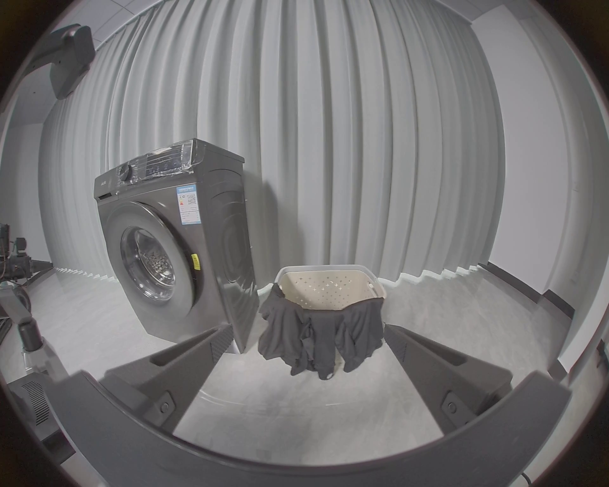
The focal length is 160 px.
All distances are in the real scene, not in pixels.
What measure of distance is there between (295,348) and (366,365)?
0.360m

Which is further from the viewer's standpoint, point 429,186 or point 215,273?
point 429,186

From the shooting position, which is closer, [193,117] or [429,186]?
[193,117]

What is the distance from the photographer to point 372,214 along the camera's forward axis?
98.7 cm

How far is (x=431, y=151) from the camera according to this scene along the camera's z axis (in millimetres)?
854

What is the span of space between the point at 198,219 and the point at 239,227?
28.9cm

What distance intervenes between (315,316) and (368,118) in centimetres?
109.8

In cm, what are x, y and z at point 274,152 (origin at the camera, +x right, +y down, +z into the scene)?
(-16.6, -49.9, 83.2)

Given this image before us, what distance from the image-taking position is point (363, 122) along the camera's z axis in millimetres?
836

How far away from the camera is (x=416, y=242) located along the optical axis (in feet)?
3.580

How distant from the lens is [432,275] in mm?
1173

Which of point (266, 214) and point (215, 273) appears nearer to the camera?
point (215, 273)

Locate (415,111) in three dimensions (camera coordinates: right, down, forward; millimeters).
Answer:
(697, -834, 746)

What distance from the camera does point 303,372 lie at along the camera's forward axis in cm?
56.3

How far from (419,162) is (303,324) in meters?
1.211

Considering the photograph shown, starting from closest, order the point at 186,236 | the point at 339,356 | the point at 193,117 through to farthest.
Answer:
the point at 186,236 → the point at 339,356 → the point at 193,117

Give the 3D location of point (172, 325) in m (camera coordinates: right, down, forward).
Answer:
(-0.592, 0.367, 0.566)

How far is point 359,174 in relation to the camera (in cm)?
92.4

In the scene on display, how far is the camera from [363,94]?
771 millimetres

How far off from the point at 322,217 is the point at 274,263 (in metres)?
0.430

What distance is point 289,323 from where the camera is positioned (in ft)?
1.499

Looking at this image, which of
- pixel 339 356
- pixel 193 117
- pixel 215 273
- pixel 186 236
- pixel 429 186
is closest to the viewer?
pixel 186 236

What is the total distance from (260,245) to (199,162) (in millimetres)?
678
